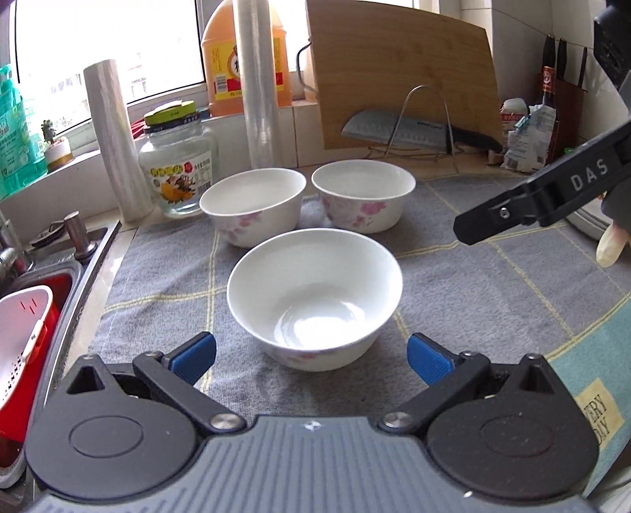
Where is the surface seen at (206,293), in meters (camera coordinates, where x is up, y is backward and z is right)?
(-0.025, -0.251, -0.095)

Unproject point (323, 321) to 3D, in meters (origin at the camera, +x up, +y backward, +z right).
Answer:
(-0.041, -0.215, 0.007)

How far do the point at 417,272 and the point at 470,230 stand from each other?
4.44 inches

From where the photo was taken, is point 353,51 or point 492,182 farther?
point 492,182

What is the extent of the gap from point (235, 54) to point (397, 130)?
270 millimetres

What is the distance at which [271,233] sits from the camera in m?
0.27

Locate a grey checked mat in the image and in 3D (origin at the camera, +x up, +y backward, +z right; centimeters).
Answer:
(493, 284), at (-1.8, -23.7, 16.6)

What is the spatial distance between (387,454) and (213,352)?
0.09 meters

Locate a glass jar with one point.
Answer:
[178,170]

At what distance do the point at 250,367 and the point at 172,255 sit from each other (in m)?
0.18

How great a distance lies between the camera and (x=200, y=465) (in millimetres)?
45

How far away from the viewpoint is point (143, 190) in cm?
36.8

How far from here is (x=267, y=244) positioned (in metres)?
0.21

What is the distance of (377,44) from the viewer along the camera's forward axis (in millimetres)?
341

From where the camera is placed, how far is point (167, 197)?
34.8cm

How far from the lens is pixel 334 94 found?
1.173 feet

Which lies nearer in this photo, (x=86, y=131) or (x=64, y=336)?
(x=64, y=336)

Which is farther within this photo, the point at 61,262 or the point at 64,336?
the point at 61,262

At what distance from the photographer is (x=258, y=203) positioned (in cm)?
33.5
